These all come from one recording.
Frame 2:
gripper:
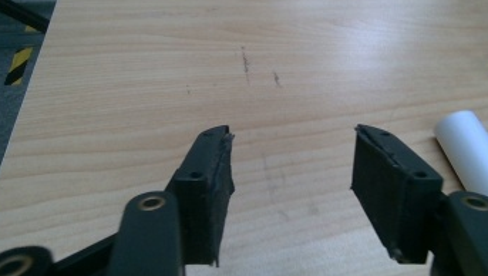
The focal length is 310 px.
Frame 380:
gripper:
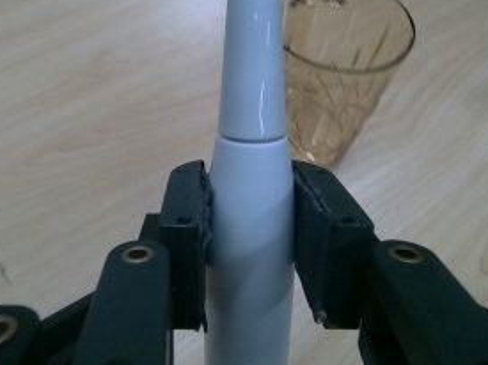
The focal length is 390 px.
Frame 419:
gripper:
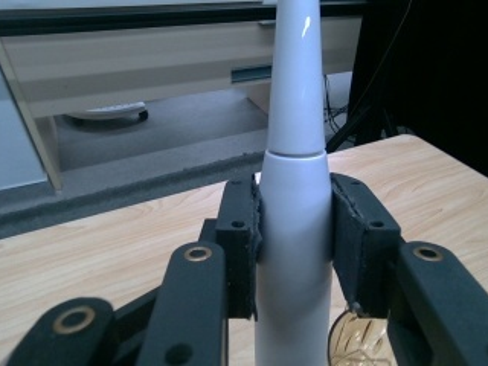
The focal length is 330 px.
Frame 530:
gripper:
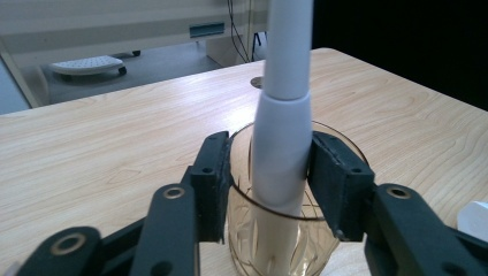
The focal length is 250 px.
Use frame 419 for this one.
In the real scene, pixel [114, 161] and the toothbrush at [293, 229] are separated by 60.0 inches, point to point.
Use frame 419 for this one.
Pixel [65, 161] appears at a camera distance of 58.5 inches.
